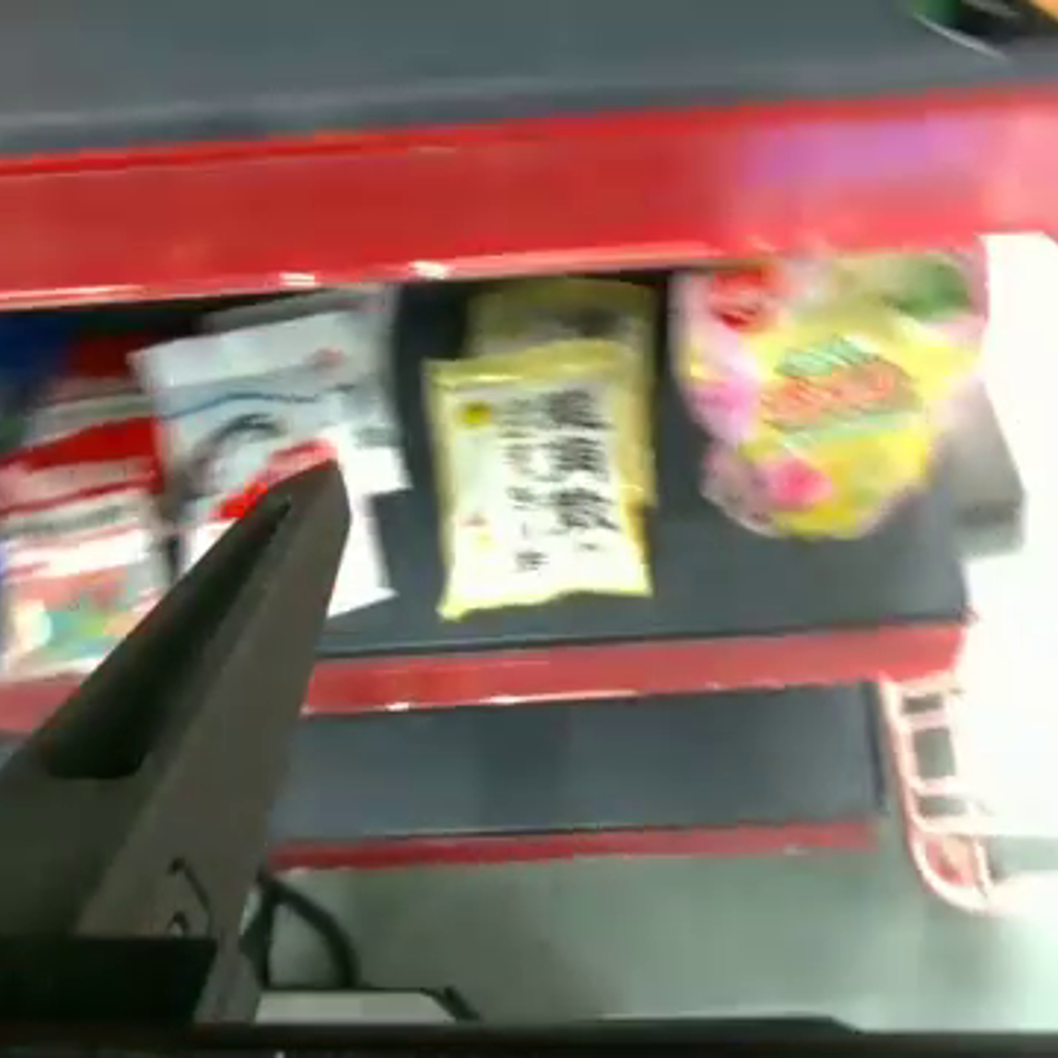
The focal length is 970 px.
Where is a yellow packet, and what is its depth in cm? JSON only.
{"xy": [536, 407], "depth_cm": 66.3}
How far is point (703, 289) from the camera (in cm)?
50.8
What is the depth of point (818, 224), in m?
0.26
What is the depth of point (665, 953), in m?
1.01
